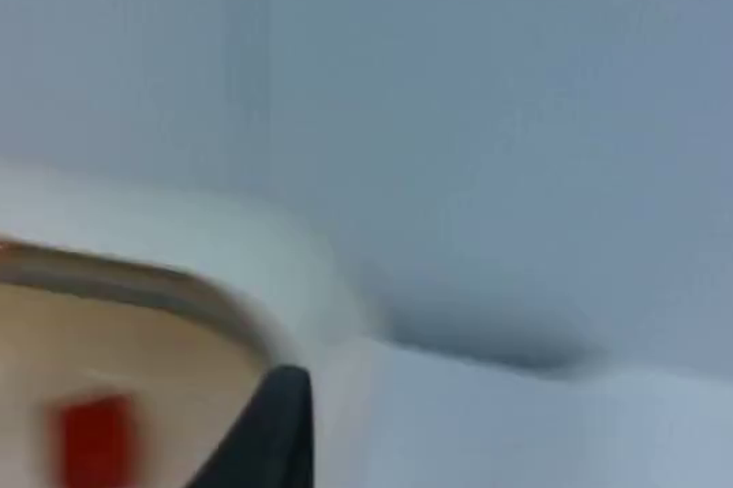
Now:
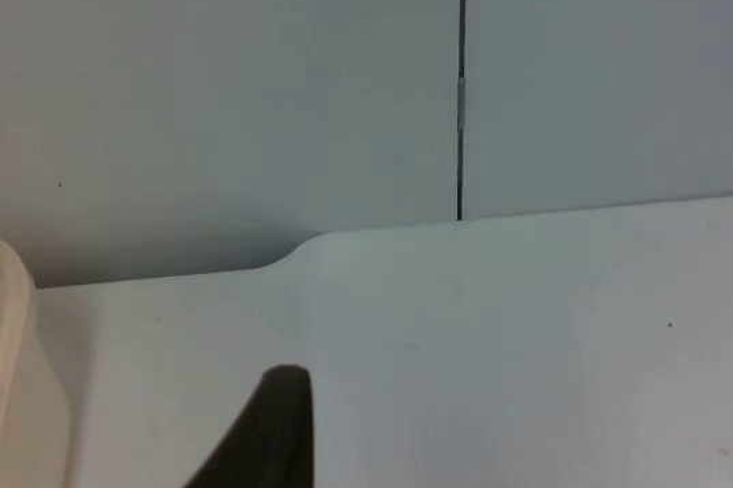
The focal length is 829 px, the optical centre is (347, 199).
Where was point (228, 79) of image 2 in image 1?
[603, 180]
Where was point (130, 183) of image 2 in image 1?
[452, 253]
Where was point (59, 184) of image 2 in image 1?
[385, 236]
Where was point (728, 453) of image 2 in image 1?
out of view
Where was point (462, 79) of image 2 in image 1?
out of view
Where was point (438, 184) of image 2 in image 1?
out of view
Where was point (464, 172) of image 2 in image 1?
out of view
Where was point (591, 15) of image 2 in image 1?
out of view
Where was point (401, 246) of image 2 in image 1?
[711, 395]
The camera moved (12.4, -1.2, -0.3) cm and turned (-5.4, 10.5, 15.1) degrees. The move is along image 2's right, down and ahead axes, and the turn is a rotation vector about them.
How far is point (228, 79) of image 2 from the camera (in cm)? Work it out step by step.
Same point in image 1: (603, 180)
Lens distortion: small
With the camera's turn undone = (603, 180) rotated by (5.4, -10.5, -15.1) degrees = (424, 59)
Shift in x = 424 - 228 = 196 px
Pixels from centre = 424 - 347 = 77 px
Depth = (focal length * move right - pixels from centre * move ahead) / shift = (829 * 12.4 - 77 * (-0.3)) / 196 = (10279.6 - (-23.1)) / 196 = 10302.7 / 196 = 52.6 cm
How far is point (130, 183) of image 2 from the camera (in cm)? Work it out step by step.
Same point in image 1: (452, 253)
Lens distortion: small
With the camera's turn undone = (452, 253) rotated by (5.4, -10.5, -15.1) degrees = (301, 166)
Shift in x = 301 - 130 = 171 px
Pixels from centre = 301 - 347 = -46 px
Depth = (focal length * move right - pixels from centre * move ahead) / shift = (829 * 12.4 - (-46) * (-0.3)) / 171 = (10279.6 - 13.8) / 171 = 10265.8 / 171 = 60.0 cm
